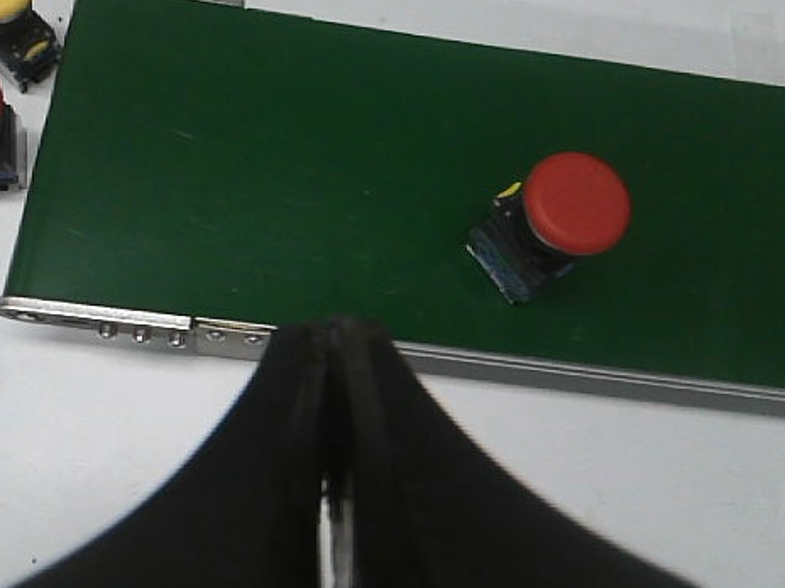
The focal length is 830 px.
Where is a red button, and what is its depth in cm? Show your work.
Position in the image: (576, 196)
Edge pixels: (525, 203), (630, 203)
Apparent size = 630 - 525 = 105 px
Actual size ~ 3.8 cm
Depth = focal length * actual size / apparent size = 830 * 3.8 / 105 = 30.0 cm
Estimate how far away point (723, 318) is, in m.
0.36
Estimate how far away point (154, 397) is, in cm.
39.2
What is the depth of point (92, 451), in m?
0.38
